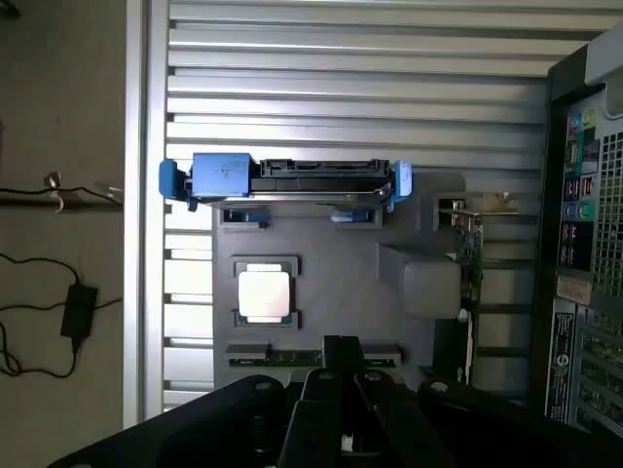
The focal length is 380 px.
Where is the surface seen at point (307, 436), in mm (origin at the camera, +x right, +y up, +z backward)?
(-1, -40, -78)

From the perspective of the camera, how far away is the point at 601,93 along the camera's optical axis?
0.896 ft

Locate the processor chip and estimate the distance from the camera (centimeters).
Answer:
(265, 292), 31.8 centimeters

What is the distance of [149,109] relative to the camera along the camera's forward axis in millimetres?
338

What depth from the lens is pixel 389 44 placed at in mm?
330

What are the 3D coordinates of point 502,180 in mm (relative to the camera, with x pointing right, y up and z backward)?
(167, 50, -332)

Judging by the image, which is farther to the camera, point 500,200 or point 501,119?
point 501,119

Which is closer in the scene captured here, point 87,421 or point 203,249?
point 203,249

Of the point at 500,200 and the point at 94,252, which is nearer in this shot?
the point at 500,200

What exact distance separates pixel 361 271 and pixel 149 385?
0.218 metres

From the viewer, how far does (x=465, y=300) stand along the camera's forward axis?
0.261m

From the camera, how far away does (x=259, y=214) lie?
29.8 cm

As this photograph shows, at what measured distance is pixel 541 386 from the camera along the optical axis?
322 millimetres

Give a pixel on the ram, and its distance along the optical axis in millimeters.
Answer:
(277, 358), 323 millimeters

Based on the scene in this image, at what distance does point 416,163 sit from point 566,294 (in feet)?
0.524

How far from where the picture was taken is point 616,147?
0.843 ft

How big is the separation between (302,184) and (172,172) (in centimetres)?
5.9

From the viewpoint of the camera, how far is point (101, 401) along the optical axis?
1.225m

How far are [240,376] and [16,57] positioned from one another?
4.610 ft
